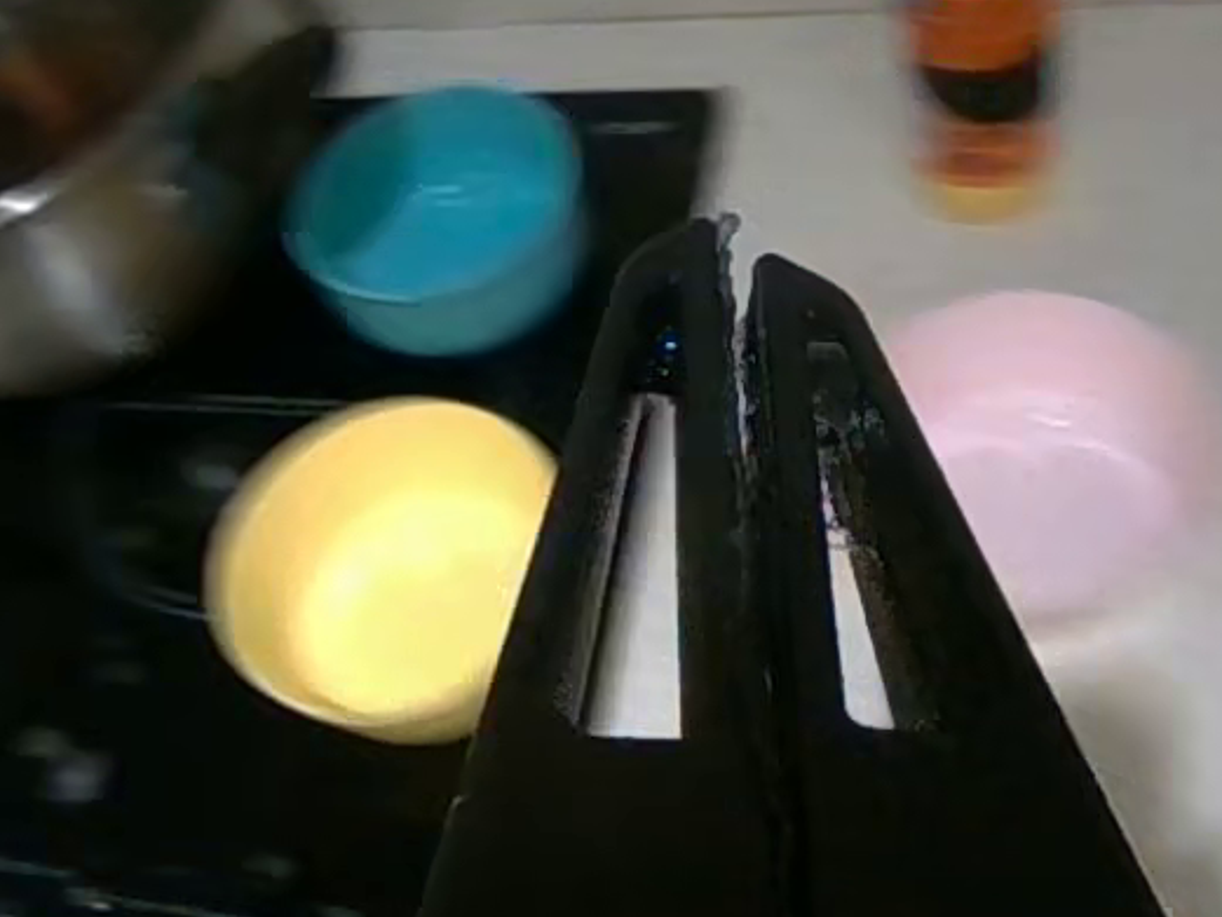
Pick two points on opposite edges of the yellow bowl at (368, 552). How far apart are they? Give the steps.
True size ≈ 11.8 cm
Edges: (318, 718), (416, 400)
Size in pixels = √((416 − 318)² + (718 − 400)²) = 333 px
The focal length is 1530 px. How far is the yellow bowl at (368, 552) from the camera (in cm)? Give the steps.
Distance from the camera = focal length × true size / size in pixels = 1530 × 11.8 / 333 = 54.2 cm
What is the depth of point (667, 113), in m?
0.702
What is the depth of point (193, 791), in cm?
52.5
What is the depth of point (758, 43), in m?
0.717
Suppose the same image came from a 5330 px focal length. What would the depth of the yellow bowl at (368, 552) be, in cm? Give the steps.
Distance from the camera = focal length × true size / size in pixels = 5330 × 11.8 / 333 = 188.9 cm
